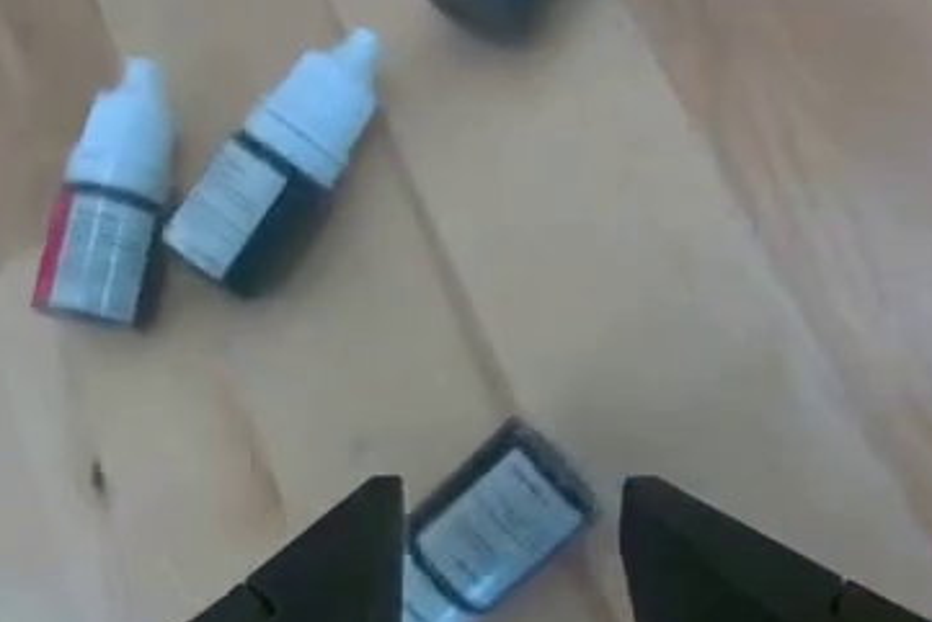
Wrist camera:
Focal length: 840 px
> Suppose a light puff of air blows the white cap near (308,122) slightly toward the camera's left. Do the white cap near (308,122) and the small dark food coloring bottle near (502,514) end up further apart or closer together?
Further apart
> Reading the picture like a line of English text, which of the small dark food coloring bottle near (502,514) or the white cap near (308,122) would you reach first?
The white cap
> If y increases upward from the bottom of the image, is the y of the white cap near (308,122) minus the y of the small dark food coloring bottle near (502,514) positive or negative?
Positive
